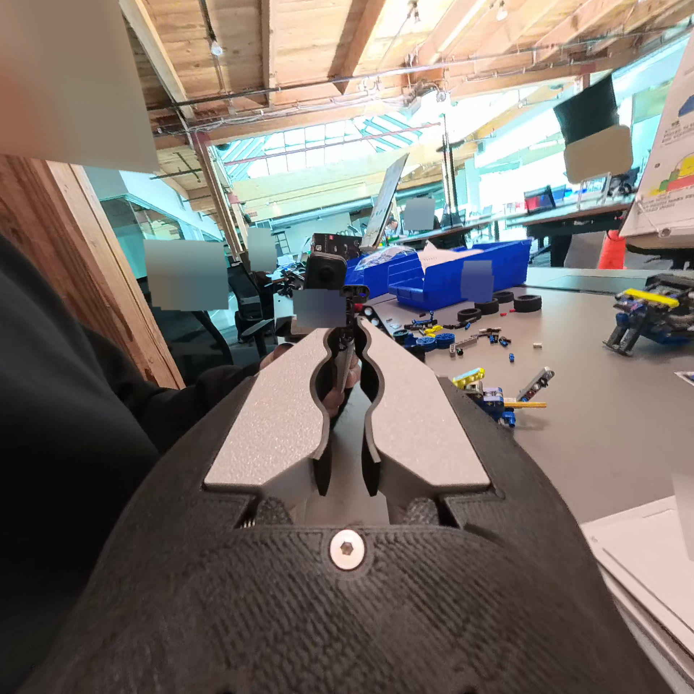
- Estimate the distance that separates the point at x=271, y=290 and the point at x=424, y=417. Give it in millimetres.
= 3501
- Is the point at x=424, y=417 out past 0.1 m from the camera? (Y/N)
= N
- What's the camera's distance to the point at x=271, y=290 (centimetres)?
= 339.2
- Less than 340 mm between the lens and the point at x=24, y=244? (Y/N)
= N
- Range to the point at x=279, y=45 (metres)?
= 3.685
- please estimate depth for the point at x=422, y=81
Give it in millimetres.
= 4626
